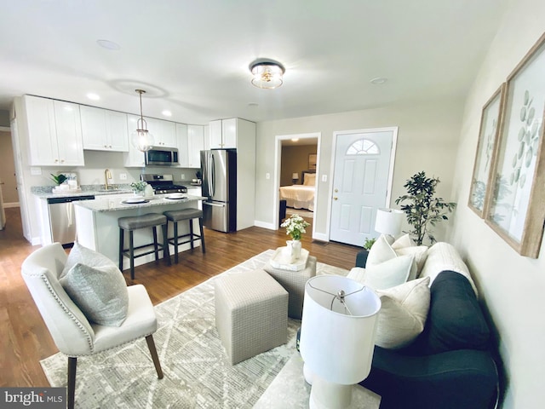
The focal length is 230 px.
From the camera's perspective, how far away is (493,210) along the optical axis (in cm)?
125

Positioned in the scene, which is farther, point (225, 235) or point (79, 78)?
point (225, 235)

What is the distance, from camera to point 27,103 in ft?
11.0

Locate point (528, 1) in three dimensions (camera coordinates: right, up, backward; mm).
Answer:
(1291, 1025, -1143)

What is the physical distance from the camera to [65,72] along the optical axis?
252 cm

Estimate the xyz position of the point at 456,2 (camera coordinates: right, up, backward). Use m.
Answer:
(1.12, 1.23, -1.38)

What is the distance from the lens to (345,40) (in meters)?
1.83

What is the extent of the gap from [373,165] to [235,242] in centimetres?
282

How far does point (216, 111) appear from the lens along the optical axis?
13.7 feet

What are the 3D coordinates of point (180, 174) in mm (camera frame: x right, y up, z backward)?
(-2411, 796, -5965)

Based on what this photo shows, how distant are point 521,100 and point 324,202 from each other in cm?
342

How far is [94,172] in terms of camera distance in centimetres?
450

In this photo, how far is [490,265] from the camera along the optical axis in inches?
48.6

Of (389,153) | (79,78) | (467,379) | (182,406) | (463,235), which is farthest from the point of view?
(389,153)

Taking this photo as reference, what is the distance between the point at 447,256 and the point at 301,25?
194 cm

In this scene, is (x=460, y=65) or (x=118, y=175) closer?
(x=460, y=65)

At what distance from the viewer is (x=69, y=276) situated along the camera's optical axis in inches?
46.8

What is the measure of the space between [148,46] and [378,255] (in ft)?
8.44

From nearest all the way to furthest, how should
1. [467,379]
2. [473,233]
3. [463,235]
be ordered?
[467,379], [473,233], [463,235]

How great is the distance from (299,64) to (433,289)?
2196mm

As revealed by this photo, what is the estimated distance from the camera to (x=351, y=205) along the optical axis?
412cm

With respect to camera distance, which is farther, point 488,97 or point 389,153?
point 389,153

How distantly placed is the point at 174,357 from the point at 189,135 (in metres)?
4.97
